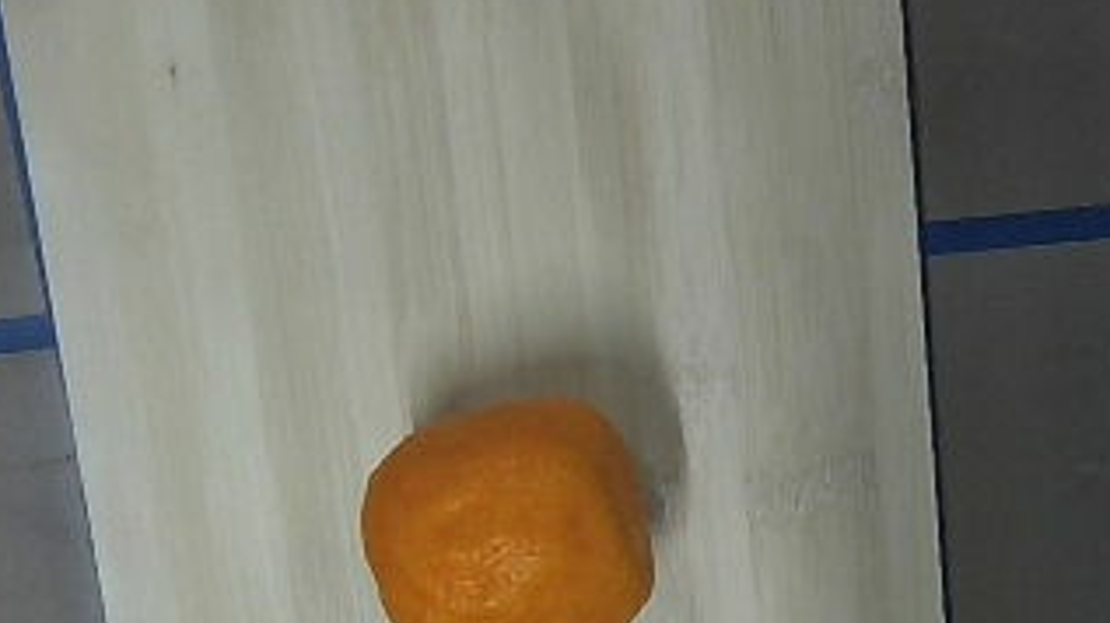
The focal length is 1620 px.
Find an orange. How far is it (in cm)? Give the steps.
Location: (505, 537)
Opposite edges: (374, 572), (642, 505)
Size in pixels = sqrt((642 - 374)^2 + (572 - 505)^2) = 276 px
Physical size: about 7.0 cm
Distance = focal length * physical size / size in pixels = 1620 * 7.0 / 276 = 41.1 cm
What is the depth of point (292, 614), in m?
0.47
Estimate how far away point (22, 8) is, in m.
0.44
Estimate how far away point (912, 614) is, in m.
0.49
